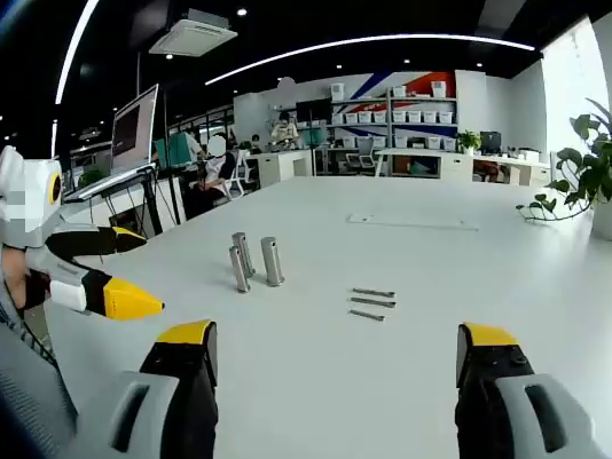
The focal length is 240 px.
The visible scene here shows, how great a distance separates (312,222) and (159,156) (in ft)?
5.750

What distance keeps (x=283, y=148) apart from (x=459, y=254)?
4.807 meters

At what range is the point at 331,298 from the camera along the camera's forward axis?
28.4cm

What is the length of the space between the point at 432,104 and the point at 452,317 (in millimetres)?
5429

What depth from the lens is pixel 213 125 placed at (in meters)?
5.691

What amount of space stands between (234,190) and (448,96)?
475.5 cm

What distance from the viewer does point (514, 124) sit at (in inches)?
134.72

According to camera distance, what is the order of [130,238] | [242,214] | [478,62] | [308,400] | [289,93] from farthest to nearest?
[289,93] → [478,62] → [242,214] → [130,238] → [308,400]

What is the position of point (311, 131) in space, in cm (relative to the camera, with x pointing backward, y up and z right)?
(-399.2, 171.3, 7.3)

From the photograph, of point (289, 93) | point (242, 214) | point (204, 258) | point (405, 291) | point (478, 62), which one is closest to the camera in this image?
point (405, 291)

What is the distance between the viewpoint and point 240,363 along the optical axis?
0.645ft

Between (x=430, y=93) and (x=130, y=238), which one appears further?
(x=430, y=93)

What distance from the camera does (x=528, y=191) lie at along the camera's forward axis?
677mm

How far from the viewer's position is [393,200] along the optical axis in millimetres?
668

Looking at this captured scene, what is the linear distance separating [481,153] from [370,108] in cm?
296.6

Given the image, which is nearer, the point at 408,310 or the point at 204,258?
the point at 408,310

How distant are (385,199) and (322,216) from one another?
0.759 feet

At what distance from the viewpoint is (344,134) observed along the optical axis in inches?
207.01

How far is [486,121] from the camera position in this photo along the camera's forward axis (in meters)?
3.703

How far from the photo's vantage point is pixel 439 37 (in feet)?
7.985

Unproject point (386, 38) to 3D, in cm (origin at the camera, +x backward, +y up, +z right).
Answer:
(-286.3, 309.9, 124.7)

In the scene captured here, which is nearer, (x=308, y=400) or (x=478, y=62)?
(x=308, y=400)

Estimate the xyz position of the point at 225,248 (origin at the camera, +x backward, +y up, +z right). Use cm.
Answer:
(-44.9, -3.8, -15.6)
